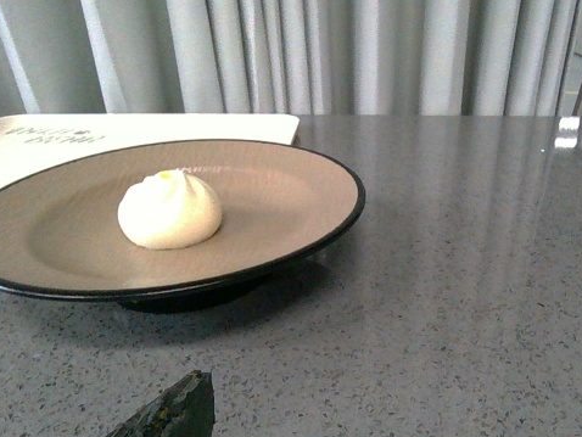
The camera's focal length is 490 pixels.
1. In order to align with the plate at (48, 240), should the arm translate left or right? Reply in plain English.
Relative to my fingers, the plate at (48, 240) is on my left.
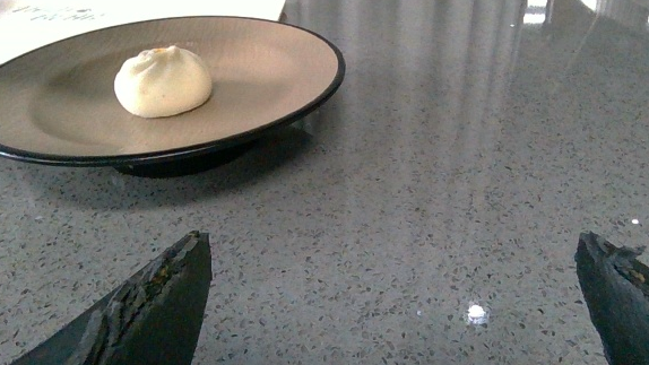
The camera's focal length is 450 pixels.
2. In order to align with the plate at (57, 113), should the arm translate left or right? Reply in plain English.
Relative to my fingers, the plate at (57, 113) is on my left.
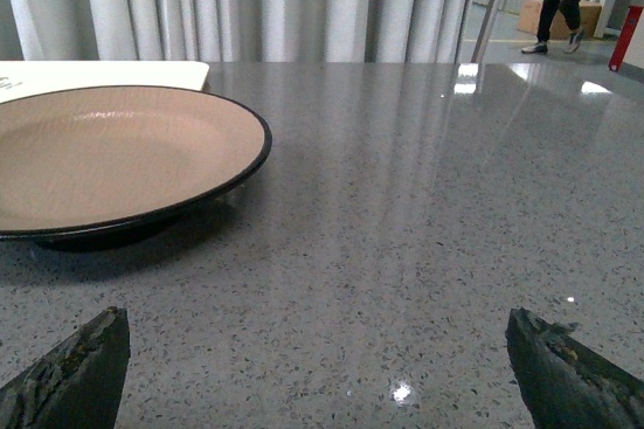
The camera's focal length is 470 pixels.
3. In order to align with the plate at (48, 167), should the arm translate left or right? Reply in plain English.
Relative to my fingers, the plate at (48, 167) is on my left.
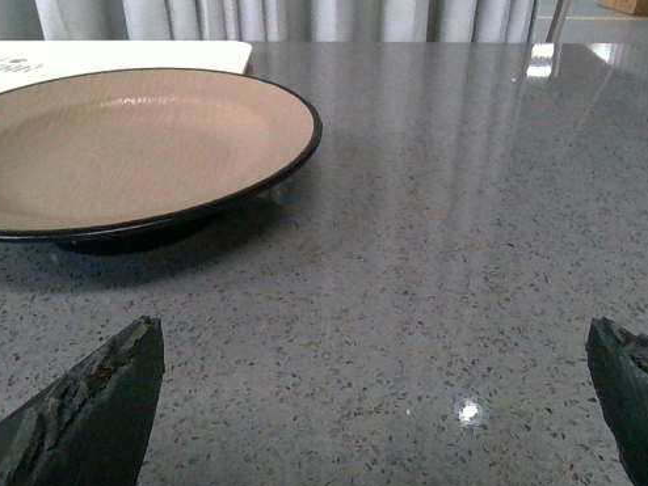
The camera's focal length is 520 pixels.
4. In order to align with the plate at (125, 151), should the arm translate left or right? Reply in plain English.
Relative to my fingers, the plate at (125, 151) is on my left.
